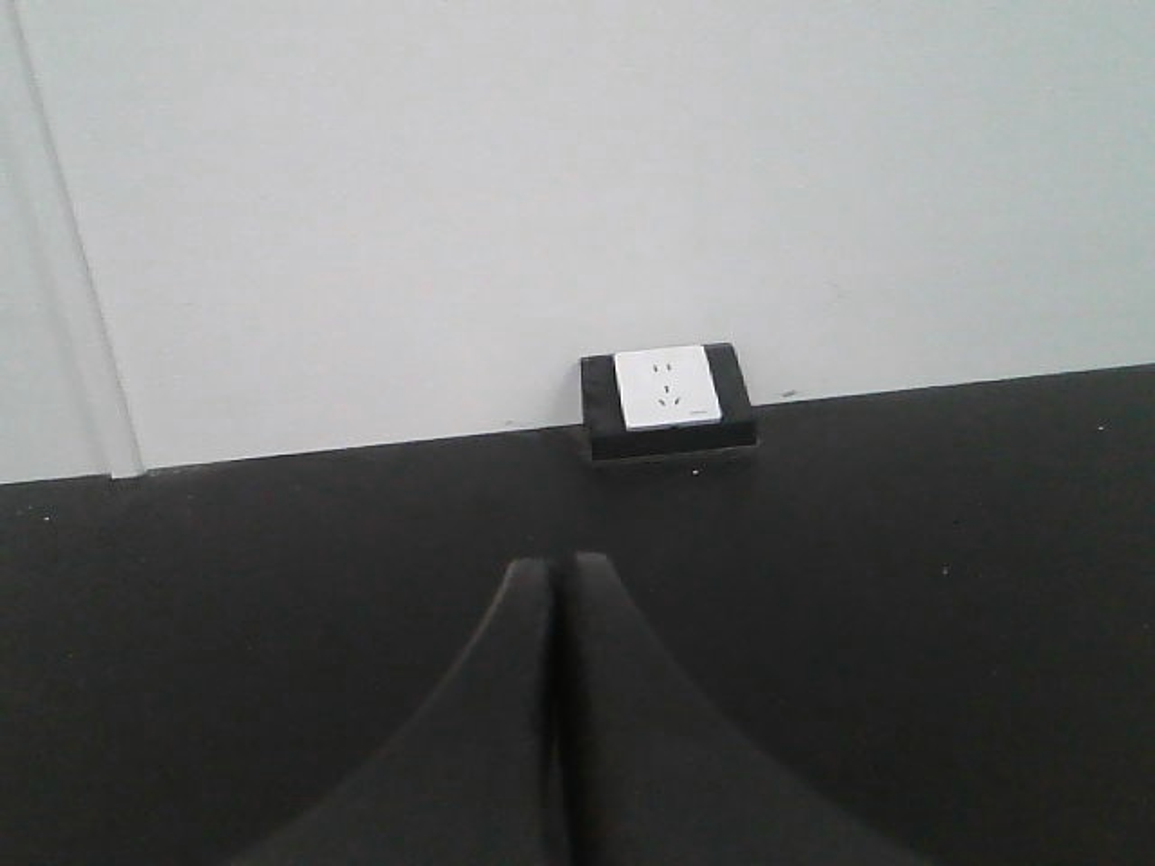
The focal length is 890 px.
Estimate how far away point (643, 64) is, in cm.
74.7
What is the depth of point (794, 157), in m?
0.787
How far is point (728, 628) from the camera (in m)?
0.543
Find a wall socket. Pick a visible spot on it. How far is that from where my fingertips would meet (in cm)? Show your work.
Where the fingertips would meet: pixel (559, 612), depth ≈ 12.0 cm
Wall socket: pixel (668, 388), depth ≈ 80.1 cm
Forward = object depth - fingertip depth = 80.1 - 12.0 = 68.1 cm
Right of the fingertips ≈ 10.0 cm
Down from the fingertips ≈ -3.2 cm
Distance = √(forward² + right² + down²) = √(68.1² + 10.0² + (-3.2)²) = 68.9 cm
